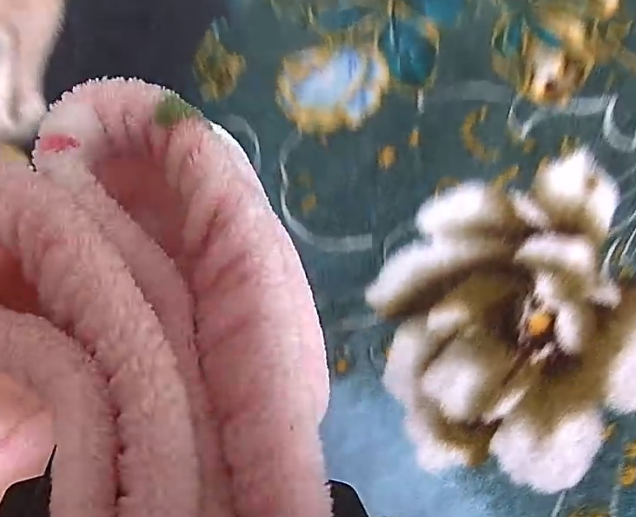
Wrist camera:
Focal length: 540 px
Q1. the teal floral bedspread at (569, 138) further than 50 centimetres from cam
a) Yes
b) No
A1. b

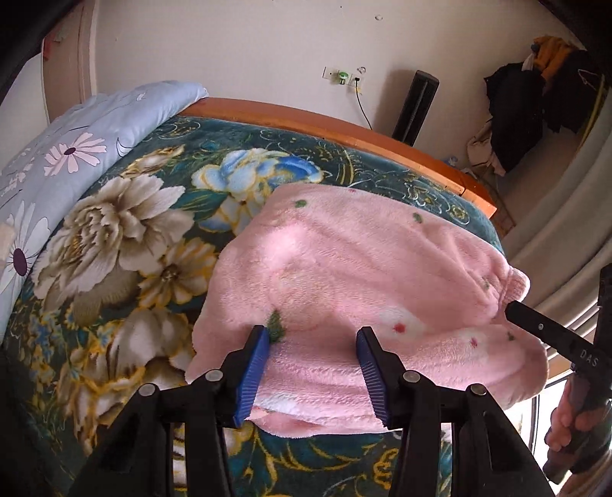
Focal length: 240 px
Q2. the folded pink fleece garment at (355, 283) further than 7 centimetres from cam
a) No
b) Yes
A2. b

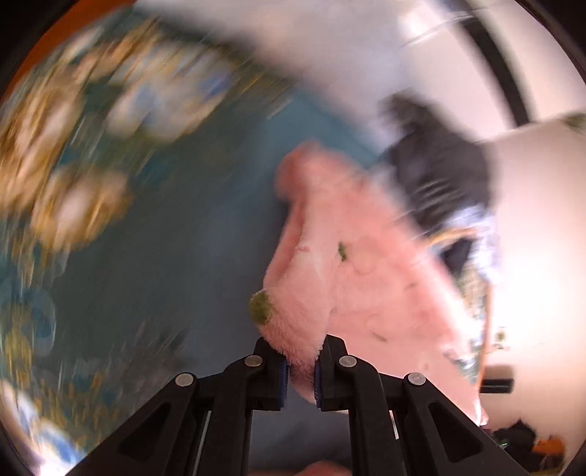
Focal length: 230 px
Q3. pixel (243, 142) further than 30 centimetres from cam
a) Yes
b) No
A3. b

